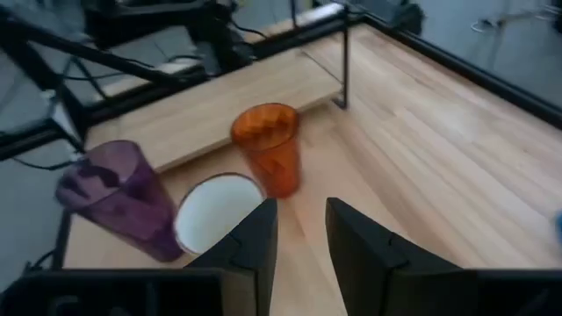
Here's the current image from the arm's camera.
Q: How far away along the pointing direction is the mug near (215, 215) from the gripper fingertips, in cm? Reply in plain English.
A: 13.9 cm from the fingertips.
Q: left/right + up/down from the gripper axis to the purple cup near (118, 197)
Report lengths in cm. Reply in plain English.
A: Move 16.2 cm left and 7.2 cm down.
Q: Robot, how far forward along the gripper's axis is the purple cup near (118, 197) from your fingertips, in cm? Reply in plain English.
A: Estimated 14.1 cm.
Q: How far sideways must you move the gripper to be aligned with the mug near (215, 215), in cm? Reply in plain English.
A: Roughly 7.1 cm left.
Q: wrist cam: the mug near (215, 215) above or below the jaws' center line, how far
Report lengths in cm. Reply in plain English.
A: Roughly 8.9 cm down.
